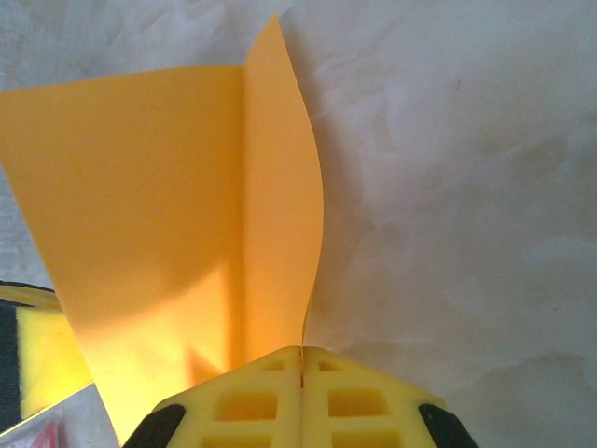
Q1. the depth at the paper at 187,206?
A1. 113mm or so.

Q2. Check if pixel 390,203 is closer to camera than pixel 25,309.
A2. Yes.

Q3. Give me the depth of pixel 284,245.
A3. Its depth is about 109mm.

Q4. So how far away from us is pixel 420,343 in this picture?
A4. Estimated at 85mm.

